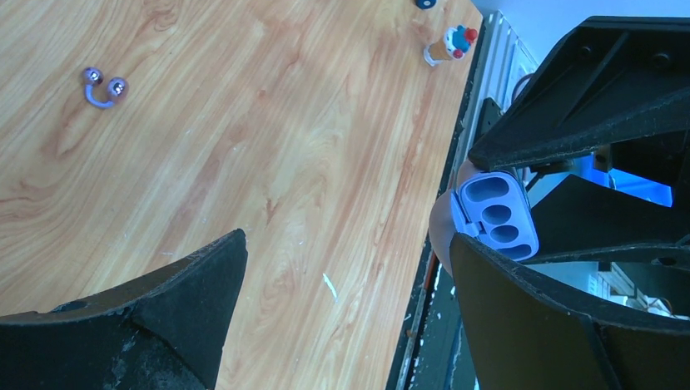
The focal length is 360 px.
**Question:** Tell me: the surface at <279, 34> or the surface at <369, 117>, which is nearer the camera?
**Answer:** The surface at <279, 34>.

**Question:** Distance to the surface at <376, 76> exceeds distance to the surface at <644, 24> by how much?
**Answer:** 30.5 cm.

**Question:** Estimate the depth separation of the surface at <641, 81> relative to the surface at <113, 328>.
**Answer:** 7.7 cm.

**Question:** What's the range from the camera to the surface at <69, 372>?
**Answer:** 5.7 cm.

